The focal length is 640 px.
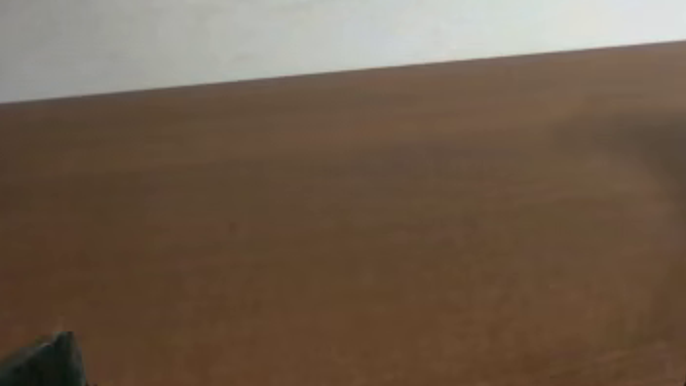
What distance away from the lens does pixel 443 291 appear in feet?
1.170

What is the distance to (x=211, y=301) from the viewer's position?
1.207ft

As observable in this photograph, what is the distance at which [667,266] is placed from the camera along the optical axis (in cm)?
35.3

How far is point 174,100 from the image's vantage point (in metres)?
0.601

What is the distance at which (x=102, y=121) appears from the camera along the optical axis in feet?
1.890

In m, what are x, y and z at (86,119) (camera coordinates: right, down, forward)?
(-0.226, -0.066, 0.578)

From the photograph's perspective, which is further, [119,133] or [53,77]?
[53,77]

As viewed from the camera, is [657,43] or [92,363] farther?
[657,43]

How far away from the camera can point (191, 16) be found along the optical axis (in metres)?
0.591

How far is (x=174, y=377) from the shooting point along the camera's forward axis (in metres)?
0.325

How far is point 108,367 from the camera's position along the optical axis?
33.4 centimetres

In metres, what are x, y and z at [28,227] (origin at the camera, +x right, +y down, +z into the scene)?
(-0.210, 0.022, 0.446)

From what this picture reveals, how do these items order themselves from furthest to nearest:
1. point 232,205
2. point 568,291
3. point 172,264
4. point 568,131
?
1. point 568,131
2. point 232,205
3. point 172,264
4. point 568,291

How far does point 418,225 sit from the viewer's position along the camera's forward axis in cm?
40.9

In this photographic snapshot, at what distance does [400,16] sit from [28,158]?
0.347 meters

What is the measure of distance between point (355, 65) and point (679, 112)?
0.302 m

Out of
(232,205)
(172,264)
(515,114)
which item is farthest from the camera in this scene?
(515,114)

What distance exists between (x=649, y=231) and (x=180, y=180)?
327 millimetres

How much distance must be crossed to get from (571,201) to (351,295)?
0.164 metres

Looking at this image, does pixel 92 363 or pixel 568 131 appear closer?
pixel 92 363

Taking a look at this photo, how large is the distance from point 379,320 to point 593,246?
139 millimetres

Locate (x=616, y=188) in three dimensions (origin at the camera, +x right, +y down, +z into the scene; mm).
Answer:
(188, -3, 421)

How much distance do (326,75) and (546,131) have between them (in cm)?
23.1
